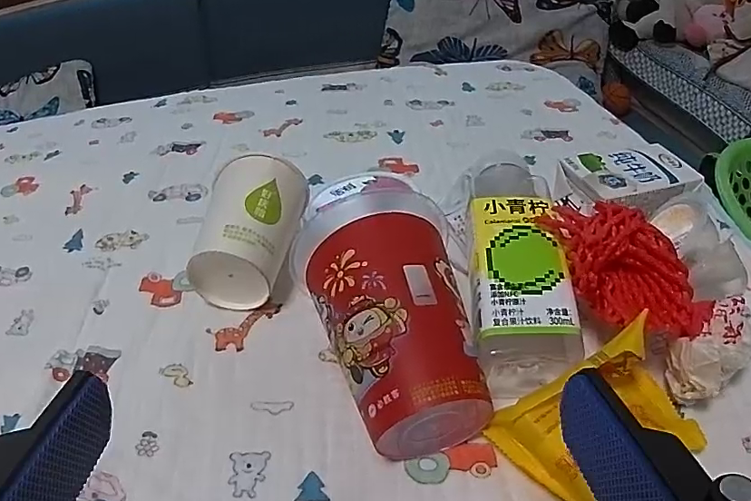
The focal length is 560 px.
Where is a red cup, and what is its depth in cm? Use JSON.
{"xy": [393, 319], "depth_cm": 24.2}
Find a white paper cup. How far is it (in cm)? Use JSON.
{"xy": [248, 232], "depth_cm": 32.4}
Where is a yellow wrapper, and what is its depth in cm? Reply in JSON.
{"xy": [548, 442], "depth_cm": 21.6}
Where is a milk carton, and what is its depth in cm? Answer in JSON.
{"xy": [629, 173], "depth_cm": 37.4}
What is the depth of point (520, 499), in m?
0.222
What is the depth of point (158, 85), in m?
1.388
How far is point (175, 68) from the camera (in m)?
1.374
